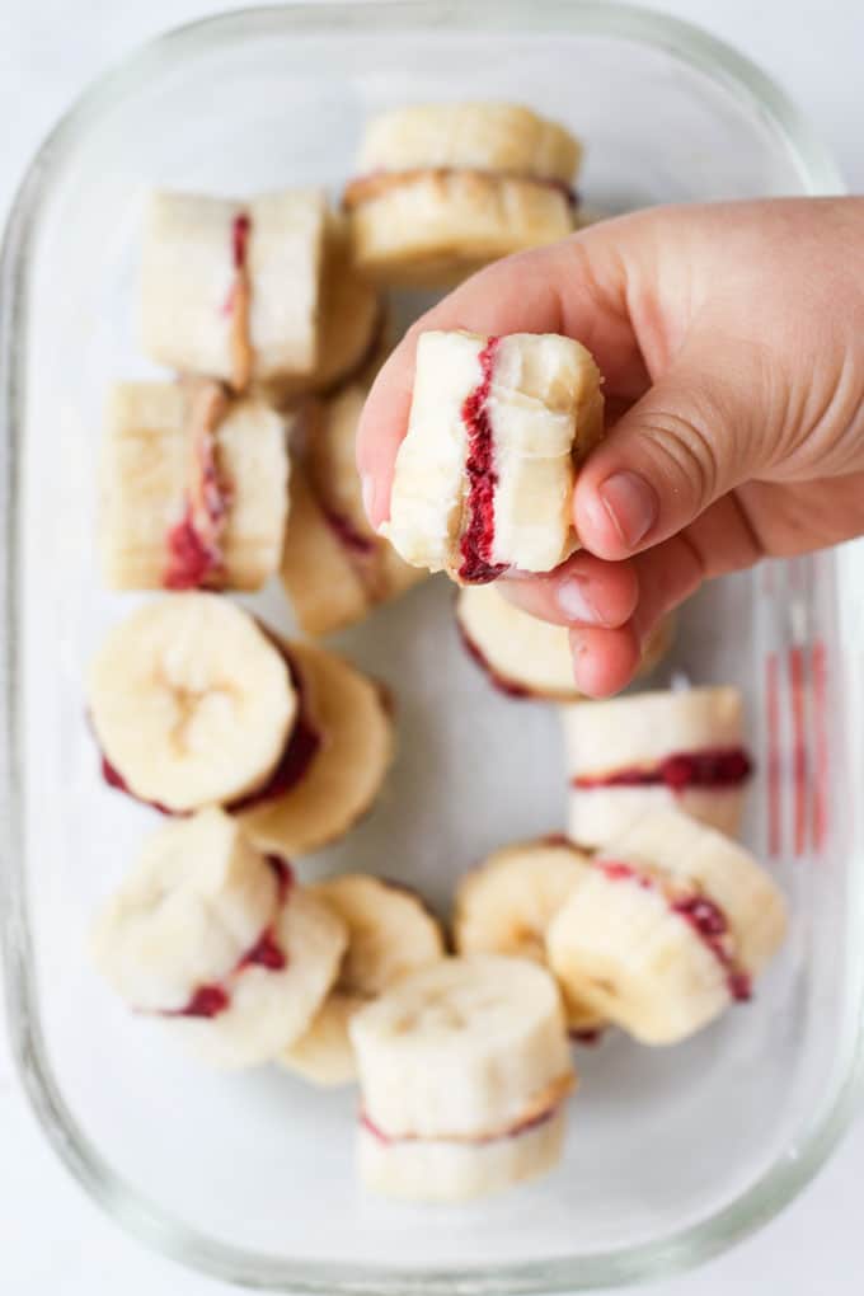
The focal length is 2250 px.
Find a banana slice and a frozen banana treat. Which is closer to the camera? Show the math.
Banana slice: pixel (492, 454), depth ≈ 24.8 cm
Frozen banana treat: pixel (238, 723), depth ≈ 35.9 cm
Comparison: 24.8 < 35.9
Answer: banana slice
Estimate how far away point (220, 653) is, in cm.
36.0
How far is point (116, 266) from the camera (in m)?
0.40
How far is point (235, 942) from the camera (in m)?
0.36
